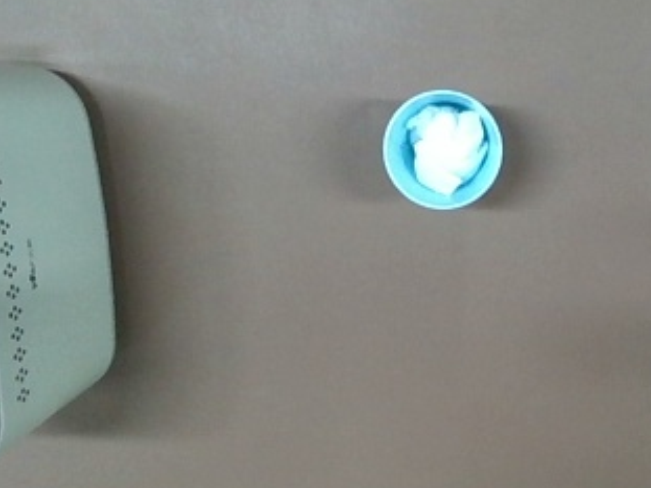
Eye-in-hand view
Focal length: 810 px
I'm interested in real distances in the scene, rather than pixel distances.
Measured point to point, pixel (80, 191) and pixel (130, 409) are 18.9cm apart.
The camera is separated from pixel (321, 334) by 64.5cm.
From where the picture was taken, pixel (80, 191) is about 60.9cm away.
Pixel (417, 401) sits 64.0cm from the camera.
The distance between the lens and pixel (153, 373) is 67.9cm.
